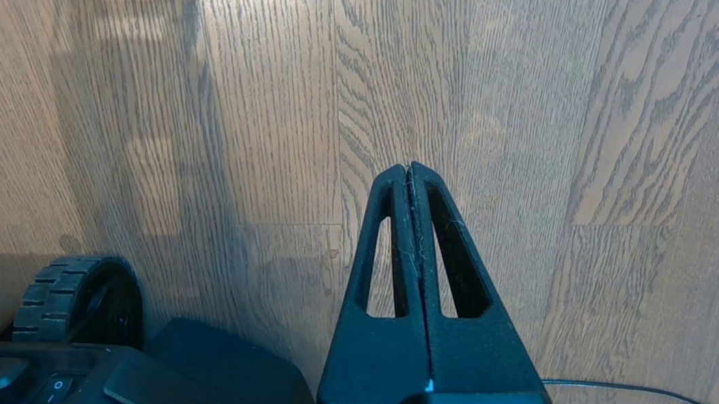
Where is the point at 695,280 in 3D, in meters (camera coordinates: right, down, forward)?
(0.394, 0.093, 0.504)

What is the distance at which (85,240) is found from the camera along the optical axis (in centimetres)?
53.0

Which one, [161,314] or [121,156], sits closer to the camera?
[121,156]

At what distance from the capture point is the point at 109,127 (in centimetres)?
46.8

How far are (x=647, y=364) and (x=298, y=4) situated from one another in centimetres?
59.9

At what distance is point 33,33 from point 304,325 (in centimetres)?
42.5

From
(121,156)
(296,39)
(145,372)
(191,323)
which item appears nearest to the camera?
(145,372)

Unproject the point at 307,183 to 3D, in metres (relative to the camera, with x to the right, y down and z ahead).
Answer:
(-0.057, -0.020, 0.481)

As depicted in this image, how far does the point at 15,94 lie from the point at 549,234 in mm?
584

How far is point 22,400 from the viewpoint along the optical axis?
1.082 feet

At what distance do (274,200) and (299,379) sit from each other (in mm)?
221

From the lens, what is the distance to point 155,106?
1.495 ft

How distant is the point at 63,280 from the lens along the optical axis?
443 millimetres

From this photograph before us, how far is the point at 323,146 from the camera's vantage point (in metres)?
0.462

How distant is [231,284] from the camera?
1.784ft

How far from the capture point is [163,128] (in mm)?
465

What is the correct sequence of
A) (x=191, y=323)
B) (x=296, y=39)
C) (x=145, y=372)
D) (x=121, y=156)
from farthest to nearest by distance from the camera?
1. (x=191, y=323)
2. (x=121, y=156)
3. (x=296, y=39)
4. (x=145, y=372)

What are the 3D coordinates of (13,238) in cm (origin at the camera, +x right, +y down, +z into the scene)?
(-41.2, 4.4, 53.4)

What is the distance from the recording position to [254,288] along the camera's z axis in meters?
0.543

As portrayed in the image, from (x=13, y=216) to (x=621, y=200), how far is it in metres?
0.687

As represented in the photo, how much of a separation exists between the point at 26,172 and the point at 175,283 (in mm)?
203

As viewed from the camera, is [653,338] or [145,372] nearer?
[145,372]

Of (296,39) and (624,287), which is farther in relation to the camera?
(624,287)
